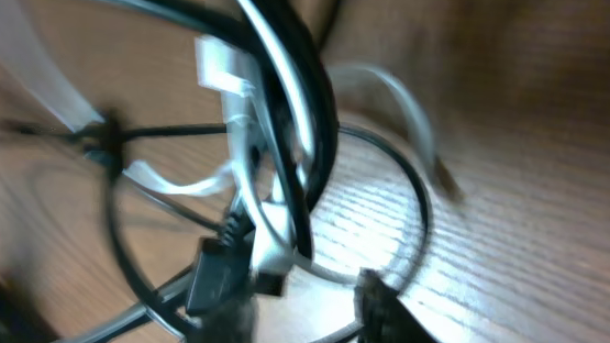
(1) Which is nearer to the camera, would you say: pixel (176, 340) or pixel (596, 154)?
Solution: pixel (596, 154)
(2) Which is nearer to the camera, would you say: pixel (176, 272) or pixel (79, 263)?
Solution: pixel (176, 272)
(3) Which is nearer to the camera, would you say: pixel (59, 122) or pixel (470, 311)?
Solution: pixel (470, 311)
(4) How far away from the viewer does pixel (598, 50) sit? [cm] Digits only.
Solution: 11.7
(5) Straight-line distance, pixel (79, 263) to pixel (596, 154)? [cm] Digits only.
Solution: 35.1
